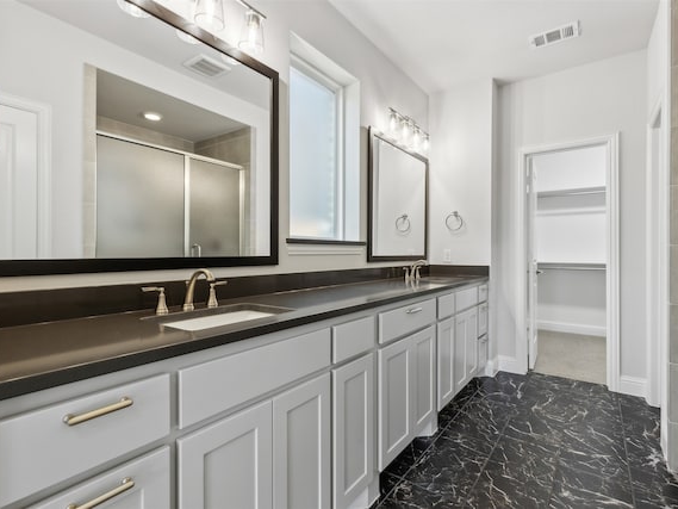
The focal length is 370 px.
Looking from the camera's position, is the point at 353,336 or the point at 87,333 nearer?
the point at 87,333

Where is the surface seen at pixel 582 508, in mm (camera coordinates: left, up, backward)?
(-1059, -1107, -1626)

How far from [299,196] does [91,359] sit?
164 cm

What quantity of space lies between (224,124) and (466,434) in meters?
2.20

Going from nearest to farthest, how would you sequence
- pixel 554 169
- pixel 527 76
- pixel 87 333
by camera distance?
pixel 87 333
pixel 527 76
pixel 554 169

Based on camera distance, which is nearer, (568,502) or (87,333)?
(87,333)

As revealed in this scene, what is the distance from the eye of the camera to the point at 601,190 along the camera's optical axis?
450 centimetres

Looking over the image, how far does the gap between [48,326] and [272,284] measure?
96 centimetres

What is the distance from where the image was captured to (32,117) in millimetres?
1134

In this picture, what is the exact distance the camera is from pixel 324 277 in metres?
2.26

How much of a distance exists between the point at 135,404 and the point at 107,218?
2.48 ft

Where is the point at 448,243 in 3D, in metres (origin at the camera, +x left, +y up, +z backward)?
(-1.02, 0.10, -3.48)

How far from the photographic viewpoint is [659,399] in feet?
8.70

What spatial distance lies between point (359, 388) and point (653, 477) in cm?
161

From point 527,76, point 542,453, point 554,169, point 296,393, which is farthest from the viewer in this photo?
point 554,169

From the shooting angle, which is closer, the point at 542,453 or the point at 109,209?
the point at 109,209

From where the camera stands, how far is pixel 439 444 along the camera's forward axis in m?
2.15

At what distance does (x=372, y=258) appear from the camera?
272 centimetres

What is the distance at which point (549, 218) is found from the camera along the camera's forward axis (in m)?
4.99

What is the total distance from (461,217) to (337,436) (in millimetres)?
2510

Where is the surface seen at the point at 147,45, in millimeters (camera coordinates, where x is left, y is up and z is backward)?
(742, 805, -1428)

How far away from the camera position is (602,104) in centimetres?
304

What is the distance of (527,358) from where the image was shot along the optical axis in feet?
11.0
